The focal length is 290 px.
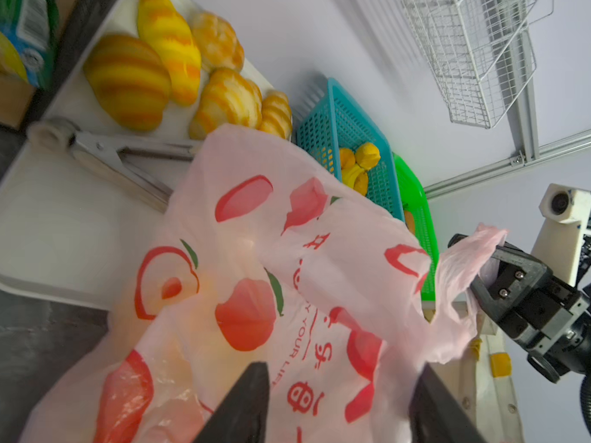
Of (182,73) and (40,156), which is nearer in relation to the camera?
(40,156)

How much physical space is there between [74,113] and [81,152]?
0.174 ft

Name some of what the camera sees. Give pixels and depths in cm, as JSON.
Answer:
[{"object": "white tray", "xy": [49, 228], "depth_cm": 24.9}]

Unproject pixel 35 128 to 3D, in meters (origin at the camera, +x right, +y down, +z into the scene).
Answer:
(-0.184, -0.063, 0.232)

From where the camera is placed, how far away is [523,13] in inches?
15.07

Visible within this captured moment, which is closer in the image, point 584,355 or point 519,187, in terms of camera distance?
point 584,355

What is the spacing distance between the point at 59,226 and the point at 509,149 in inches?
35.75

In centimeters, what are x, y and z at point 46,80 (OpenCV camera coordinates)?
(-17.5, -9.4, 22.9)

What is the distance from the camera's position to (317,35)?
46.8 centimetres

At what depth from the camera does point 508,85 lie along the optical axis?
1.710ft

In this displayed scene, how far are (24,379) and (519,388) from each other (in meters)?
0.869

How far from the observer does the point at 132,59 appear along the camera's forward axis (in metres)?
0.285

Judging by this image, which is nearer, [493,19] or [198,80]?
[198,80]

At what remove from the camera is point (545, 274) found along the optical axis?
234 millimetres

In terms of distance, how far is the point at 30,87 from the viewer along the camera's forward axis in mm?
247

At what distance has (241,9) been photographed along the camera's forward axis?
437 mm

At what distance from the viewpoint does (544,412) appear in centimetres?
59.5

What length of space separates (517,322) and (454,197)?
69.3 centimetres
